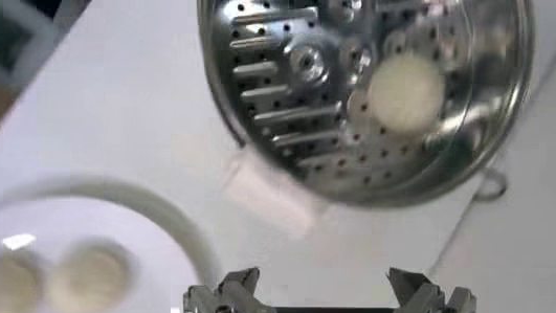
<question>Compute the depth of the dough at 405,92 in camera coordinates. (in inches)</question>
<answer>12.4</answer>
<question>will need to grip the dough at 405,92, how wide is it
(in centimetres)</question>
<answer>7.2</answer>
